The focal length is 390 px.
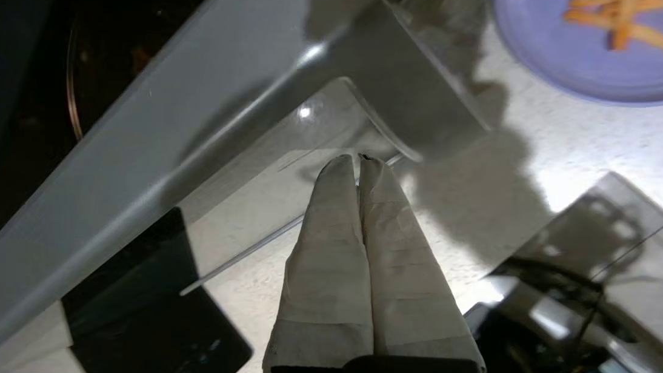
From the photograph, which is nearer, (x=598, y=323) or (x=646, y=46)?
(x=646, y=46)

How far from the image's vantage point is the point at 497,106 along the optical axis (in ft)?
1.029

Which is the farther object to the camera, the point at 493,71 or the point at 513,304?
the point at 513,304

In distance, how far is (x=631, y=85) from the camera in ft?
0.910

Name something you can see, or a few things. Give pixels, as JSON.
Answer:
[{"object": "silver door band", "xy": [171, 154]}]

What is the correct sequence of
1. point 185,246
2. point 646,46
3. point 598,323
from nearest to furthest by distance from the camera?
point 646,46 < point 185,246 < point 598,323

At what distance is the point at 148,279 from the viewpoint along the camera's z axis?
0.495m

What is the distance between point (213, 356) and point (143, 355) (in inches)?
5.21

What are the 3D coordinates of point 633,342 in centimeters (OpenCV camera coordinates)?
(62.1, 32.2, 81.7)

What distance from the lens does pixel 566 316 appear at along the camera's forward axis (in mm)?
847

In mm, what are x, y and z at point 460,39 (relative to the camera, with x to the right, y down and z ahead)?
(102, -118, 318)

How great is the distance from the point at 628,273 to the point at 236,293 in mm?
984

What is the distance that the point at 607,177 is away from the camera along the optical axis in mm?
297

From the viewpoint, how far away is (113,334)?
1.796 ft

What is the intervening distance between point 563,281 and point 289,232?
0.760 meters

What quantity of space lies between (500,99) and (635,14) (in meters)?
0.099

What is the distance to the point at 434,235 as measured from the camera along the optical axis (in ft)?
1.145

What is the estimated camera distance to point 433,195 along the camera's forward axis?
34.3 cm
